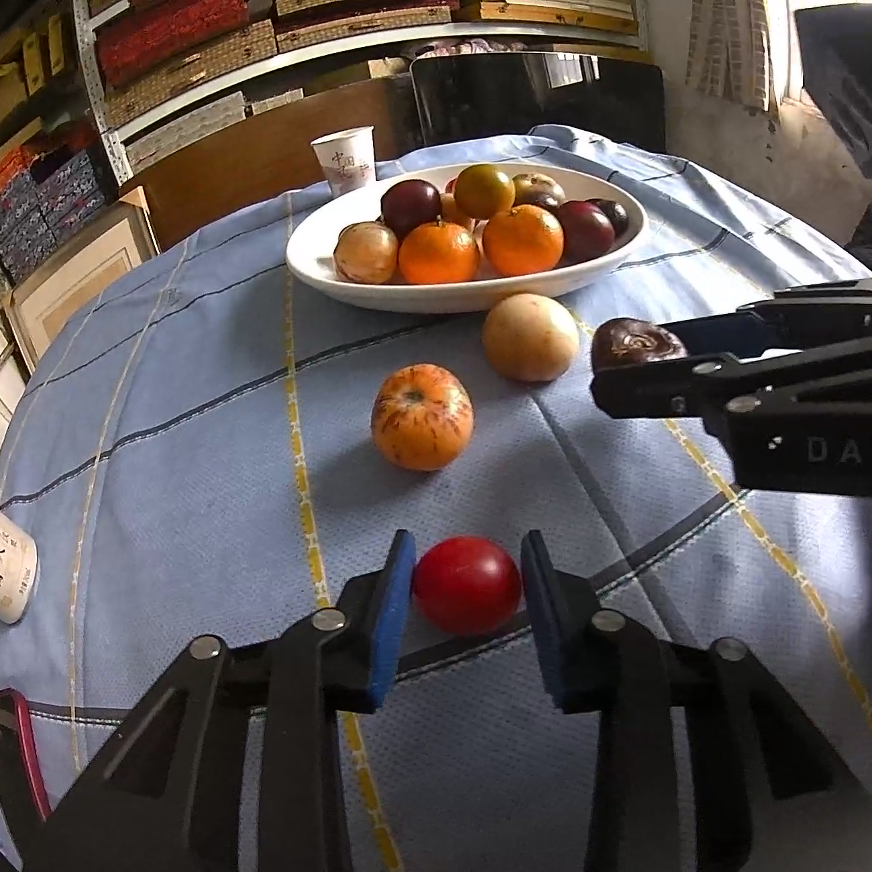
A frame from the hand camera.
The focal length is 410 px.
Question: Rejecting the object shown lower in the frame, which of the red fruit near <467, 585> or the striped orange fruit near <422, 416> would be chosen?
Options: the striped orange fruit | the red fruit
Answer: the striped orange fruit

Question: Plotting raw top-origin pixel (x, y) centers on a standard y-up chart, which point sits nearer the chart's top, the red fruit near <467, 585> or the striped orange fruit near <422, 416>?
Options: the red fruit | the striped orange fruit
Answer: the red fruit

